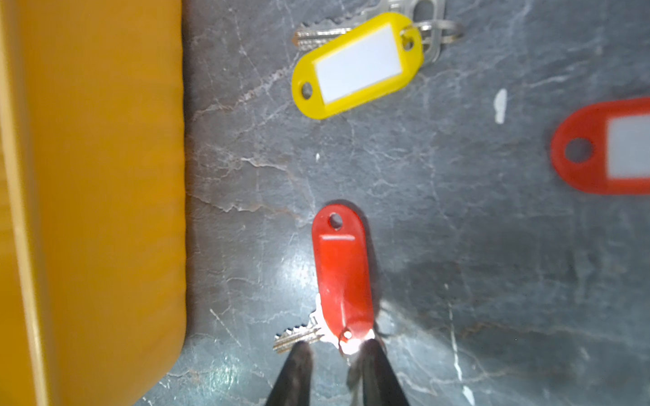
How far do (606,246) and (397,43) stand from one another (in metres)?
0.078

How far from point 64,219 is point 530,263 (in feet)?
0.464

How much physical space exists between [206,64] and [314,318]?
0.112 m

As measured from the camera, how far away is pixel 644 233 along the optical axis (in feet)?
0.245

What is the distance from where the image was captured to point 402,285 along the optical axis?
0.109 meters

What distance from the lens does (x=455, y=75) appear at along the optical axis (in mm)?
86

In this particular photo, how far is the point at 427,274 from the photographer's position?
104mm

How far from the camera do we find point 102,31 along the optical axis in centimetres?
9.7

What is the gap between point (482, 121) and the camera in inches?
3.37

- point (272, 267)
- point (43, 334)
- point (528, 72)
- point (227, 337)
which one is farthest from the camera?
point (227, 337)

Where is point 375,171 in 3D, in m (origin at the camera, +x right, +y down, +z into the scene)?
(0.018, -0.010, 0.105)

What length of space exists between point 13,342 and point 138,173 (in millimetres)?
165

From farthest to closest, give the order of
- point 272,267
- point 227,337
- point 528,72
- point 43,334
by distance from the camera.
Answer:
1. point 227,337
2. point 272,267
3. point 43,334
4. point 528,72

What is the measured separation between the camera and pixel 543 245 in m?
0.086

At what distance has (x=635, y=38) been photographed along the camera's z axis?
0.218 ft

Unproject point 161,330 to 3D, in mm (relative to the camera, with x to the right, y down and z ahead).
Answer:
(-75, 54, 149)

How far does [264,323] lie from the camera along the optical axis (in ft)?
0.477

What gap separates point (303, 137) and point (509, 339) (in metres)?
0.093

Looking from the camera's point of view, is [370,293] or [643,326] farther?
[370,293]

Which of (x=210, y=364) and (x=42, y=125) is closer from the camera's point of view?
(x=42, y=125)

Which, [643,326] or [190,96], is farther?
[190,96]

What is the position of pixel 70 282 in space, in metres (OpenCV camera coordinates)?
(-0.082, 0.023, 0.104)

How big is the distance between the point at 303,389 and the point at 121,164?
0.309 ft
